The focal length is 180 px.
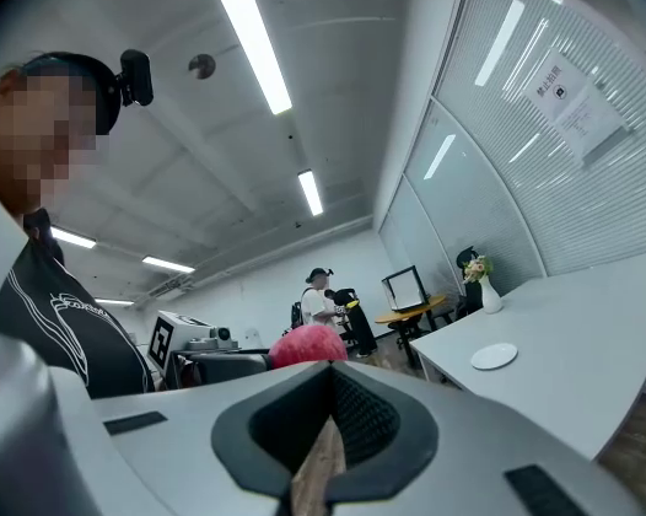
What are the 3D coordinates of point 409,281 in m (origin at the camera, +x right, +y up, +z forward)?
(0.980, -0.264, 1.957)

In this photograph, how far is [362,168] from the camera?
151.57 inches

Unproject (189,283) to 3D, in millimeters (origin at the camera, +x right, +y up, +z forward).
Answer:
(-3711, -643, 4573)

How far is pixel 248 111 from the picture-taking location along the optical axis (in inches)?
85.29

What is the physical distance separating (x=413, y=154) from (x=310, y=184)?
152.1 cm

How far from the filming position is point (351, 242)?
4738mm

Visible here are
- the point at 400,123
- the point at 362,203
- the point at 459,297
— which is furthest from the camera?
the point at 362,203

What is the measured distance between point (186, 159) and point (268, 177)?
4.958ft

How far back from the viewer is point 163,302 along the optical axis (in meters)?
5.087

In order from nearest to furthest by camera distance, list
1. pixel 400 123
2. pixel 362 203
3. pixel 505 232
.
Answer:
pixel 505 232 → pixel 400 123 → pixel 362 203

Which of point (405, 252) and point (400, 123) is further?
point (405, 252)

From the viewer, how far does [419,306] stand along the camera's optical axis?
6.247 feet

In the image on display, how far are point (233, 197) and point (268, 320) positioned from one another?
9.683 feet

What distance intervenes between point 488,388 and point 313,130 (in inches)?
137.89

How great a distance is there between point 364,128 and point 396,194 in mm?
1376

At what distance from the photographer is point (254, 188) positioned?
3609mm

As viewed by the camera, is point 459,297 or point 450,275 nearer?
point 459,297

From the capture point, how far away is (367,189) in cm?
406.6

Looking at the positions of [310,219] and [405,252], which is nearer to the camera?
[405,252]

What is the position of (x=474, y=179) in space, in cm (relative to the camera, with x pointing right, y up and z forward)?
(120.1, 65.4, 117.4)

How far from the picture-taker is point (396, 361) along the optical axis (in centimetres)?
238.6

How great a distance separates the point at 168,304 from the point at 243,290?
2.987 meters

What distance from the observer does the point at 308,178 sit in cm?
262.2
